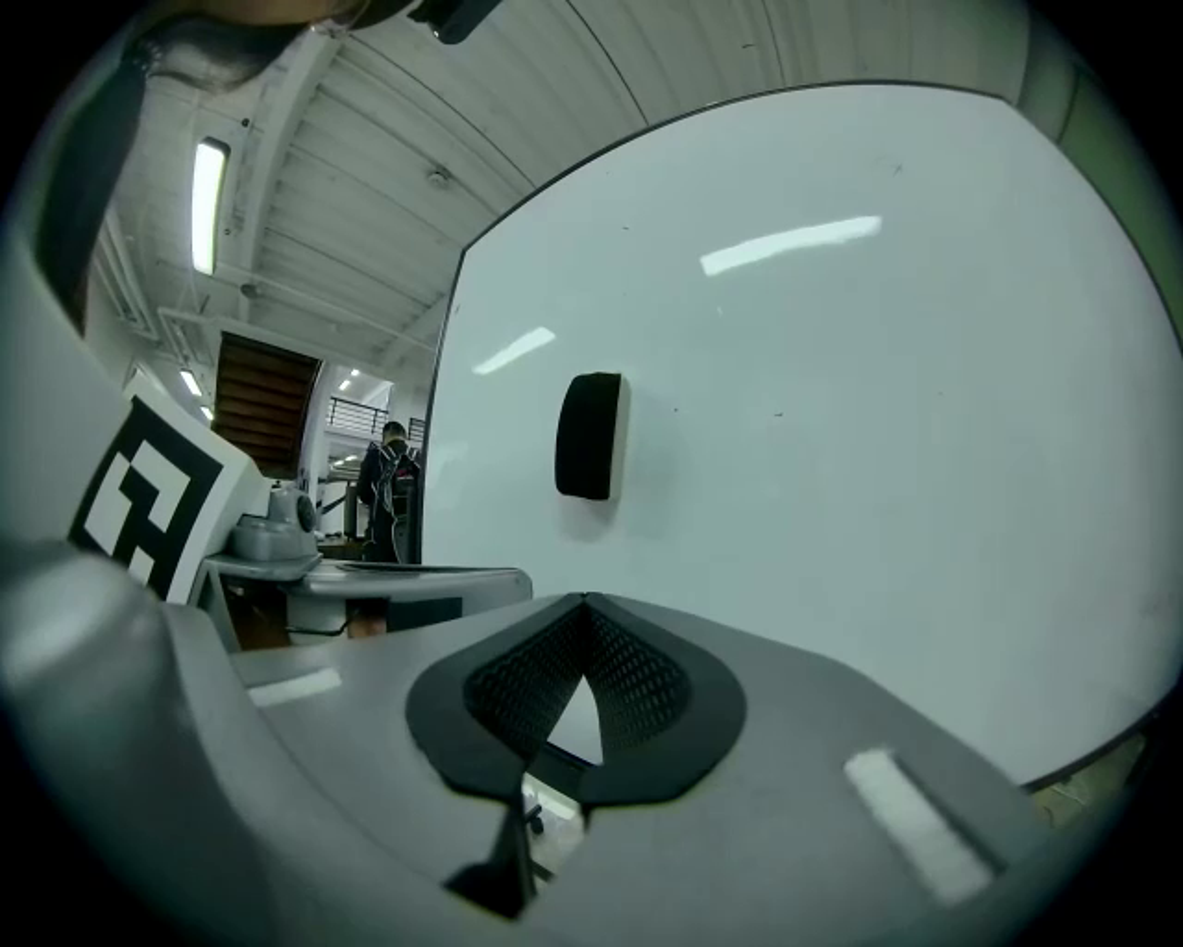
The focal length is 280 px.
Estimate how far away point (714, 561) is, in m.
0.190
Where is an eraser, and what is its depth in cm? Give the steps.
Pixel: (588, 435)
Opposite edges: (584, 498), (598, 373)
Span in the image = sqrt((598 - 584)^2 + (498 - 373)^2) = 126 px
True span: about 10.9 cm
Depth = focal length * true span / span in the image = 280 * 10.9 / 126 = 24.2 cm
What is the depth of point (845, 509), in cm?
14.6
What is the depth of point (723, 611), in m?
0.181
